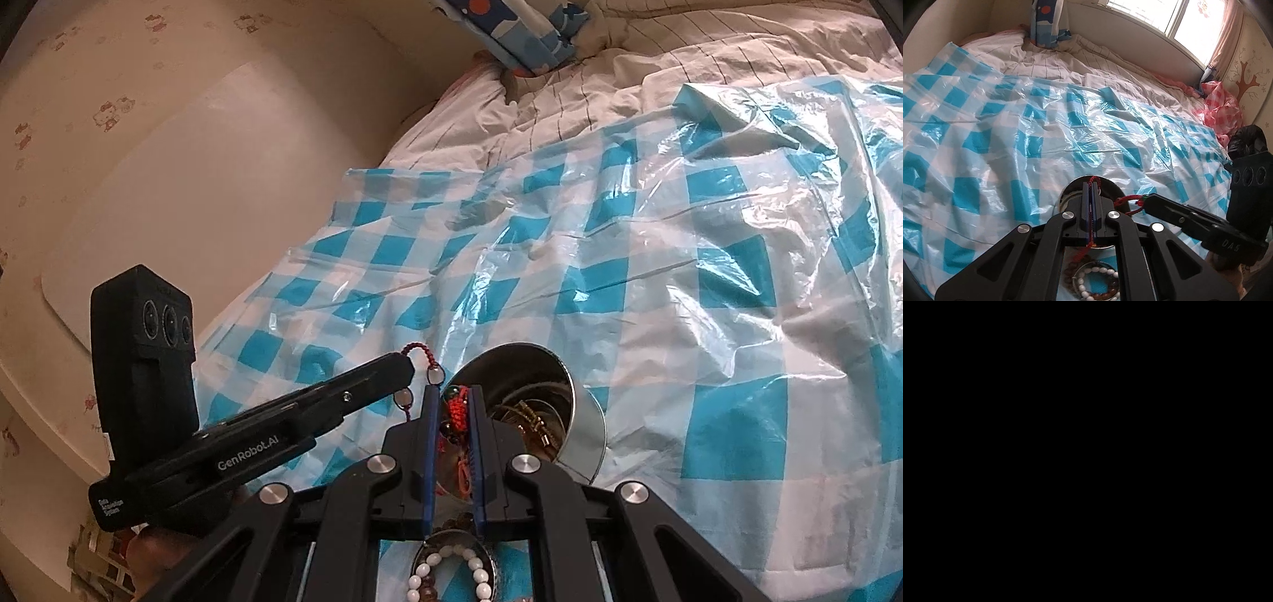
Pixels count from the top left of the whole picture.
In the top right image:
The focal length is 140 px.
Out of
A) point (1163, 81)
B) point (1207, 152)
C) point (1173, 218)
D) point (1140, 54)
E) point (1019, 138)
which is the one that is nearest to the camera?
point (1173, 218)

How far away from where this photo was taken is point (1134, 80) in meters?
0.664

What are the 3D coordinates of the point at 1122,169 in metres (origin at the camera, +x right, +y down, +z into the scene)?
(0.071, 0.037, 0.275)

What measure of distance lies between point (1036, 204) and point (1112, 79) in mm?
602

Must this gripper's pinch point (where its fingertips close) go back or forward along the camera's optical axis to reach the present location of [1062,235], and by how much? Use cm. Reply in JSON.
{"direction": "back", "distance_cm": 6.6}

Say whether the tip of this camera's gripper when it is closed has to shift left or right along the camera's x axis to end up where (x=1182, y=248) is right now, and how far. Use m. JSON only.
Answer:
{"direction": "right", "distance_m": 0.046}

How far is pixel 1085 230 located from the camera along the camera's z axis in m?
0.070

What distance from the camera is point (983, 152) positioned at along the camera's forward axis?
0.197 m

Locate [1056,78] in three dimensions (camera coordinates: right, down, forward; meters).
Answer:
(-0.111, -0.267, 0.470)

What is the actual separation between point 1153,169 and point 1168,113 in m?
0.471

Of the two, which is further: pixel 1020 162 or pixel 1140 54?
pixel 1140 54

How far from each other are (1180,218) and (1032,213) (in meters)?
0.167

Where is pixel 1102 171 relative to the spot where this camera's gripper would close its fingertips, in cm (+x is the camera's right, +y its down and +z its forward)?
(2.9, 0.3, 12.6)

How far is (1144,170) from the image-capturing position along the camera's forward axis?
0.988ft

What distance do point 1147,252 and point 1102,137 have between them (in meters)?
0.274

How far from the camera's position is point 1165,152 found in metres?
0.347

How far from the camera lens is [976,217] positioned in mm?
129

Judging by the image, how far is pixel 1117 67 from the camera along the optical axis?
0.722 meters

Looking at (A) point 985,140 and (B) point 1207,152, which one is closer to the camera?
(A) point 985,140

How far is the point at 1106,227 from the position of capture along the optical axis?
0.073m

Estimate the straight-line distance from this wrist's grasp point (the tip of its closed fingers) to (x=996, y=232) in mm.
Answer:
133

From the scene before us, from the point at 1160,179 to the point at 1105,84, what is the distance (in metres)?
0.415

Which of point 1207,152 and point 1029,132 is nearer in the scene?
point 1029,132

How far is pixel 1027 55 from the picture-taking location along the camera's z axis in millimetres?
522

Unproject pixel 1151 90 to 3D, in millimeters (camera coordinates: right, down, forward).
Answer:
(352, -323, 669)

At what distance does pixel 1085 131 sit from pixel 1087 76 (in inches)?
13.07

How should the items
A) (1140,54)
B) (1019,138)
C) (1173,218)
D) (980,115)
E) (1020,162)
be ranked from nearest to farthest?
(1173,218) < (1020,162) < (1019,138) < (980,115) < (1140,54)
